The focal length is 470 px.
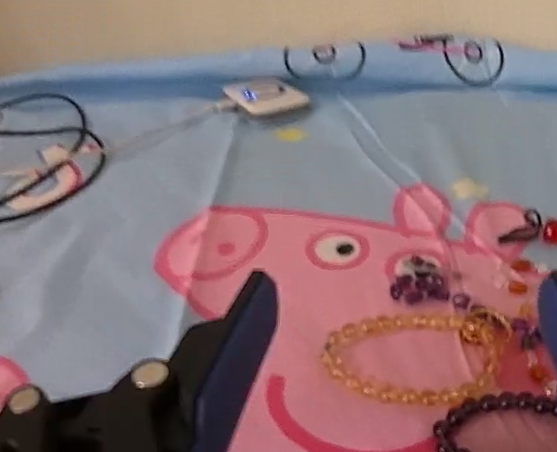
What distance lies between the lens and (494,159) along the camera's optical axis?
31.5 centimetres

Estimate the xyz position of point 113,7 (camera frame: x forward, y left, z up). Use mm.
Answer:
(447, 191, 221)

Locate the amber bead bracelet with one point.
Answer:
(415, 358)

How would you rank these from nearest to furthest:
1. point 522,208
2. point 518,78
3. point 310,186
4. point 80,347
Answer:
point 80,347 < point 522,208 < point 310,186 < point 518,78

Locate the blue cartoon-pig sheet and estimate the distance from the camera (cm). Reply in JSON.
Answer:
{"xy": [156, 175], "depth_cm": 33.5}

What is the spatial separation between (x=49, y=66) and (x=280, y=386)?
0.472 metres

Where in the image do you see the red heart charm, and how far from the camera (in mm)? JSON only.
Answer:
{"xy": [554, 232], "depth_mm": 228}

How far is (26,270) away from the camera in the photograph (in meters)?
0.252

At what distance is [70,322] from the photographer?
0.218 meters

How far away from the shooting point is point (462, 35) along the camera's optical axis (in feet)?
1.437

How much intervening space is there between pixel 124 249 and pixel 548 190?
271mm

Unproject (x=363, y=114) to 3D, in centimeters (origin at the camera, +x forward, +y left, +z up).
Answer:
(39.8, -7.3, 9.8)

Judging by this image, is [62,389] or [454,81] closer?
[62,389]

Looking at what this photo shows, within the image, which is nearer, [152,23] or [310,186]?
[310,186]

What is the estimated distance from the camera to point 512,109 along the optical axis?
1.288 feet

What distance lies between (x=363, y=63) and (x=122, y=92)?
0.252 m

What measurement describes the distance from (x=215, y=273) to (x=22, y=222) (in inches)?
6.23

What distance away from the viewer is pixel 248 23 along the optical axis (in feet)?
1.485

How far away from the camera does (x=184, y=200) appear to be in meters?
0.303

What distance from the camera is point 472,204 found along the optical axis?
0.887 feet
